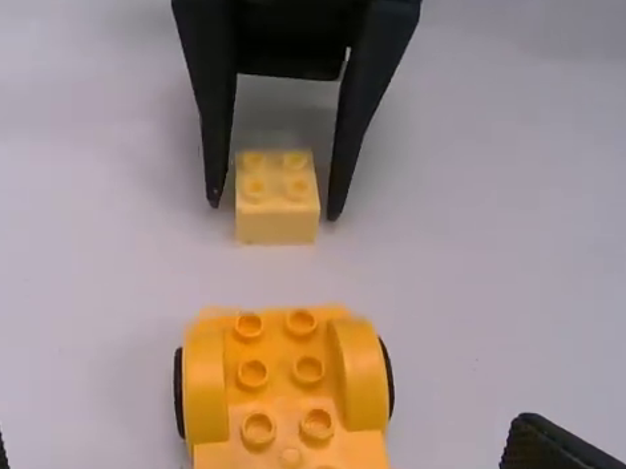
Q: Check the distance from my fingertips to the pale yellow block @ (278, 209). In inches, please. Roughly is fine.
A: 5
